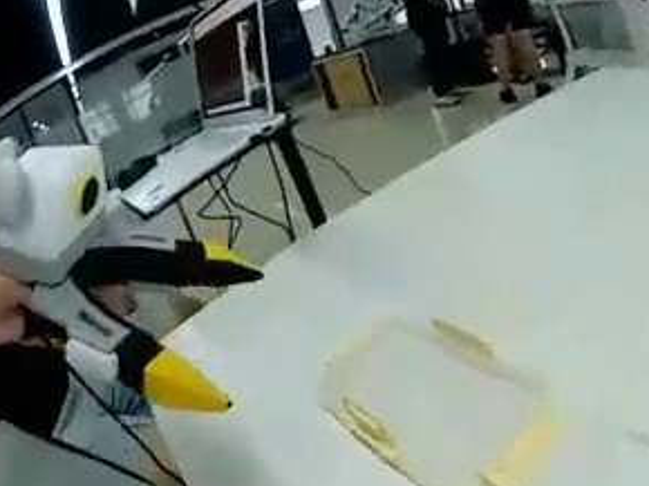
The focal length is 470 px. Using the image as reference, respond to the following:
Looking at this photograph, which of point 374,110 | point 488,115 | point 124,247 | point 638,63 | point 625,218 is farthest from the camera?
point 374,110

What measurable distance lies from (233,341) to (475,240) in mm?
286

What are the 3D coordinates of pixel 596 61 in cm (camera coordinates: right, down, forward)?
(121.7, -89.5, 183.1)

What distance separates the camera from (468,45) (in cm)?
387.1

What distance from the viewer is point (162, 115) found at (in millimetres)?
5584

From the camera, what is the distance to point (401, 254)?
1.720 feet

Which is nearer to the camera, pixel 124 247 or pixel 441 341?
pixel 124 247

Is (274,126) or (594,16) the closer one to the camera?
(274,126)

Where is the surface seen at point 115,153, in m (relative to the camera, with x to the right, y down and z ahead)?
(-2.670, -1.120, 5.438)

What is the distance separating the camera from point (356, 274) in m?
0.525

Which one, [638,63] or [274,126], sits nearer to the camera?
[274,126]

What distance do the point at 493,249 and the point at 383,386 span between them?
19.6cm

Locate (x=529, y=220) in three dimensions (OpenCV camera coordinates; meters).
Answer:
(0.223, -0.027, 0.483)

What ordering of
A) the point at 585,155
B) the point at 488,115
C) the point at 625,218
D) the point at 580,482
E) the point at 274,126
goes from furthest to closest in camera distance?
the point at 488,115 > the point at 274,126 > the point at 585,155 > the point at 625,218 > the point at 580,482

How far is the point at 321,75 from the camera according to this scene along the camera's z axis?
16.870 feet

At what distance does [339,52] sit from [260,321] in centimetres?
469.6

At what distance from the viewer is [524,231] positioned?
18.31 inches

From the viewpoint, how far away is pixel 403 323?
1.353 ft

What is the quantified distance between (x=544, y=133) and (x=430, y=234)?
339 millimetres

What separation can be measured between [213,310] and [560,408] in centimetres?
44.0

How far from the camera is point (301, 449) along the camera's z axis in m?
0.333

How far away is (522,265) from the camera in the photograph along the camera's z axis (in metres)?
0.416

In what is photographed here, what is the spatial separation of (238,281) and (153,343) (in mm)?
100
